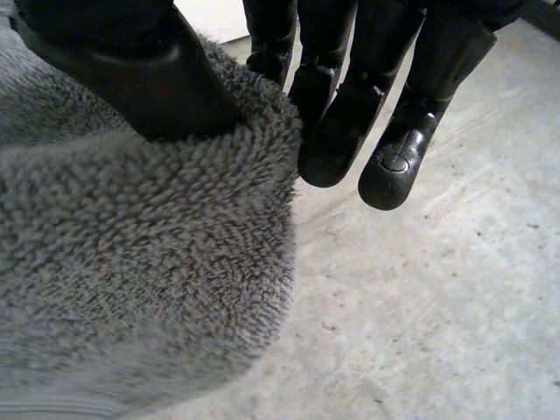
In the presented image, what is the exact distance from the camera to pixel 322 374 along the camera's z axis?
0.549 m

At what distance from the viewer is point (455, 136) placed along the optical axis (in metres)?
0.853

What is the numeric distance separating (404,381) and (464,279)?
231 mm

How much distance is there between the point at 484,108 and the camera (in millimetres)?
916

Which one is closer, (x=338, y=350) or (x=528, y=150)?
(x=338, y=350)

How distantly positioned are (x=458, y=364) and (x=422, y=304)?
0.108m

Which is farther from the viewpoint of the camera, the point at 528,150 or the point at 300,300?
the point at 528,150

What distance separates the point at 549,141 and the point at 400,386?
750 mm

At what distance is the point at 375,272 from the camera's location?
2.124 ft

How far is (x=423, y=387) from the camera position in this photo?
55.2 cm

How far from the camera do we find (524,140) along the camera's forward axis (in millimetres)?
866

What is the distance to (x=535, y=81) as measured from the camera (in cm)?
99.7

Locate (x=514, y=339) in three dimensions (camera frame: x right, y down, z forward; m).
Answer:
(0.419, 0.233, 0.603)

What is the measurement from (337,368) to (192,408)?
0.232 meters

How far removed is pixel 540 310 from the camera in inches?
24.97

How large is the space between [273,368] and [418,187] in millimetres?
486

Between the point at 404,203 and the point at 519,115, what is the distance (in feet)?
1.566

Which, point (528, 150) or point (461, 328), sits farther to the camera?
point (528, 150)

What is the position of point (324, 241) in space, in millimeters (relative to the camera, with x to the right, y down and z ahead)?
(92, 68, 673)

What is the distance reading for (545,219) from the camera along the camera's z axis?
0.745m

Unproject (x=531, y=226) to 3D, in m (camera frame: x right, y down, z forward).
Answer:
(0.546, 0.041, 0.732)
